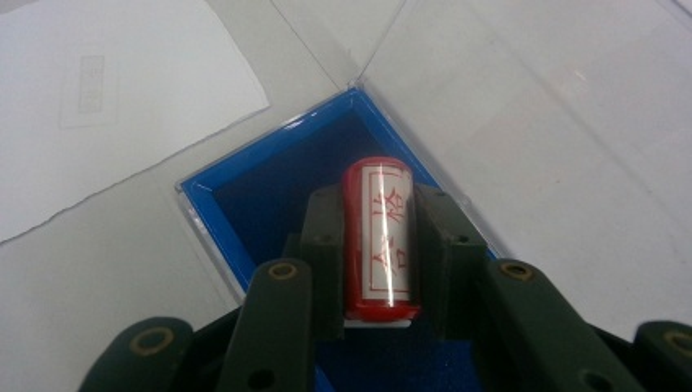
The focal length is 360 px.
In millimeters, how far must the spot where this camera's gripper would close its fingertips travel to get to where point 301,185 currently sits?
37

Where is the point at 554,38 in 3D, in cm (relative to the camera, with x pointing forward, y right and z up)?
(19.4, 11.5, 8.7)

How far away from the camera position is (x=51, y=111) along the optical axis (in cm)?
15.0

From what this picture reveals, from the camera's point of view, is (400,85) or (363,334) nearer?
(363,334)

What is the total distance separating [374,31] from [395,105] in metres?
0.045

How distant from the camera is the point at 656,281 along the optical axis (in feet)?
0.506

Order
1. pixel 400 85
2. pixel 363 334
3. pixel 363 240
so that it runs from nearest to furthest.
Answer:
pixel 363 240
pixel 363 334
pixel 400 85

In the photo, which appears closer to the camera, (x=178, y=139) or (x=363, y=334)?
(x=363, y=334)

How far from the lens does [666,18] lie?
0.208 m

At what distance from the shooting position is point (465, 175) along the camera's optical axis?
0.161 meters

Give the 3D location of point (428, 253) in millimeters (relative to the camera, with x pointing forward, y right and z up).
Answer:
(85, 20, -14)

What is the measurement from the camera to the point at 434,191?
0.324ft

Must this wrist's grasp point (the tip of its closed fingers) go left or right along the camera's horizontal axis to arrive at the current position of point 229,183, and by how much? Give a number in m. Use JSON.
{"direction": "left", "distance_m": 0.052}

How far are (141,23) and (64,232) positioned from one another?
0.104 metres

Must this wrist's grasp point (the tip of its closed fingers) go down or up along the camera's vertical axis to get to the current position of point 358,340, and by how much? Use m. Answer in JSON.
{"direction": "down", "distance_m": 0.043}

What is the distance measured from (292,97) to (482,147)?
0.092m

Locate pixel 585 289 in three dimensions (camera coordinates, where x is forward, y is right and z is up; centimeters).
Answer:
(15.0, 10.2, -4.0)

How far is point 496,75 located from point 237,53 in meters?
0.130

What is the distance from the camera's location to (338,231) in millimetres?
82

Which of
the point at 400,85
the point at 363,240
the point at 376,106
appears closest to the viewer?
the point at 363,240

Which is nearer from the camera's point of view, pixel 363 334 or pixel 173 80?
pixel 363 334

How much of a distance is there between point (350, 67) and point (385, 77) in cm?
1.8

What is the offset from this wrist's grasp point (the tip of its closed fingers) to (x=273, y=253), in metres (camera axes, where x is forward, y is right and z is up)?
(0.014, -0.035, -0.014)

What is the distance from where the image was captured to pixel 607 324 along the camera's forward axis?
0.146 meters

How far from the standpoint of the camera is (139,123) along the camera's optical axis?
0.153 m

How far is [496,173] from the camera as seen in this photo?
16.3 centimetres

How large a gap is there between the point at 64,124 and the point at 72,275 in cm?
6.5
